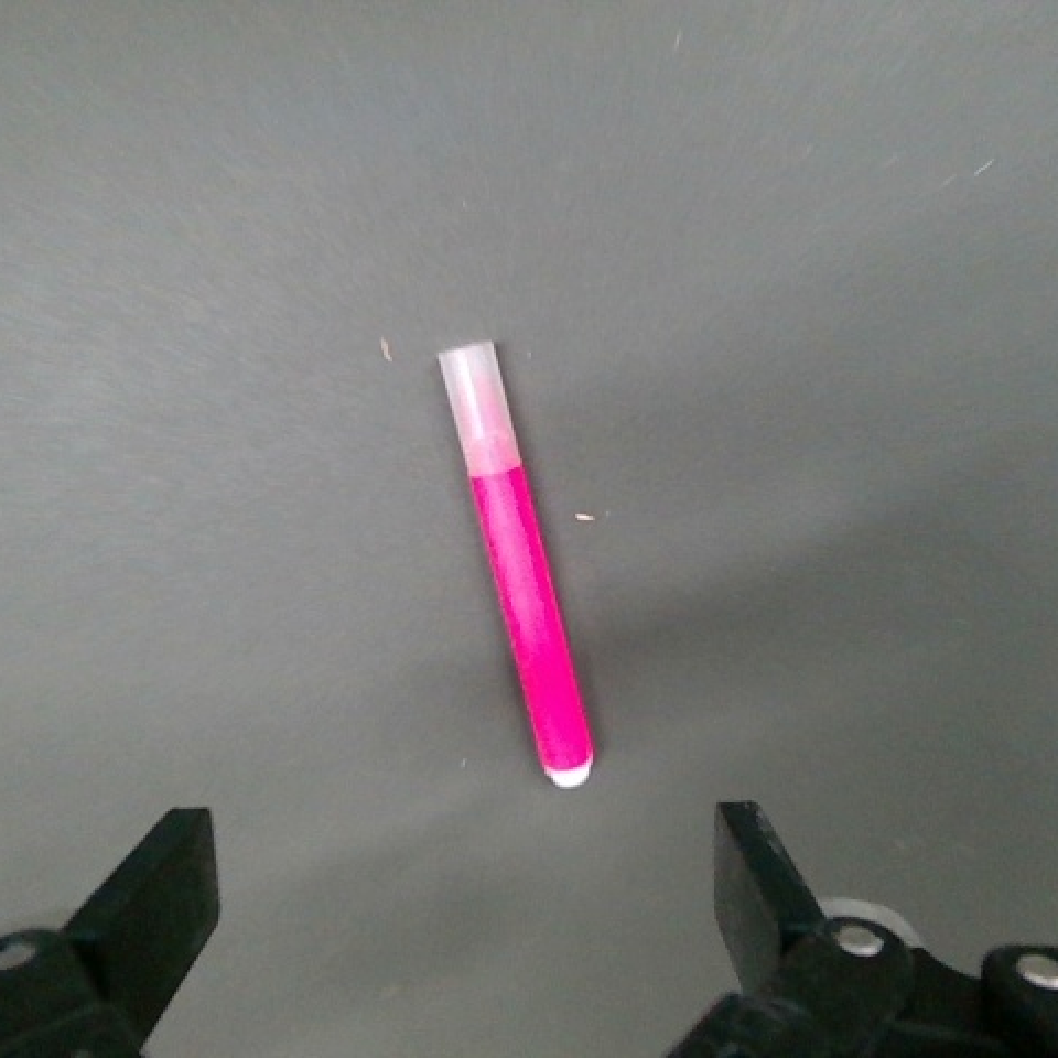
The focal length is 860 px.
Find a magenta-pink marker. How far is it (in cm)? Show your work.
Position in the image: (468, 369)
Edge pixels: (465, 346), (574, 785)
Size in pixels = √((574 - 465)² + (785 - 346)²) = 452 px
Physical size ≈ 13.8 cm
Distance from the camera = focal length · physical size / size in pixels = 860 · 13.8 / 452 = 26.3 cm
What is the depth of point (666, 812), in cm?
27.9
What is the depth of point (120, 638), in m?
0.262
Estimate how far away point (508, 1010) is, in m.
0.291
